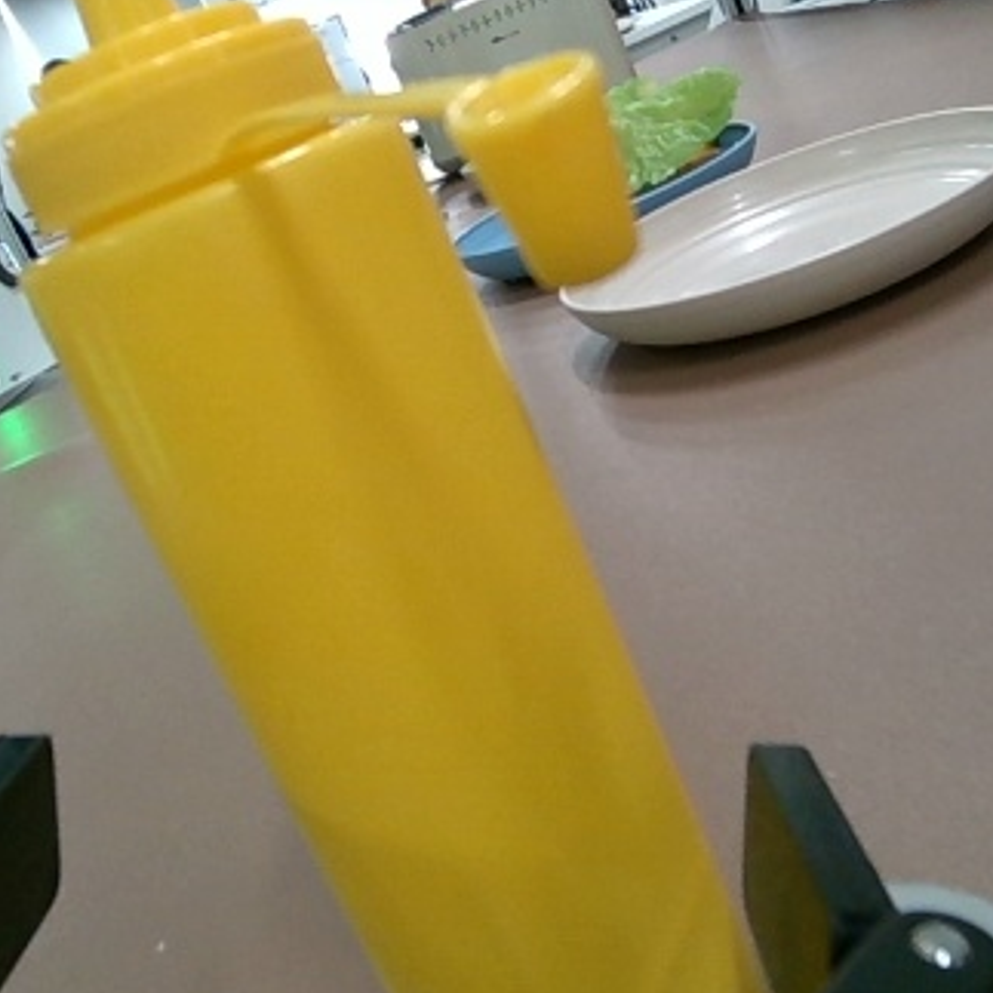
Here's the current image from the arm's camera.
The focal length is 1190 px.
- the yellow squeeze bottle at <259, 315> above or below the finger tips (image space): above
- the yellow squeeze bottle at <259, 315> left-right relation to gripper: left
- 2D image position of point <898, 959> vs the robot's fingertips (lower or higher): lower
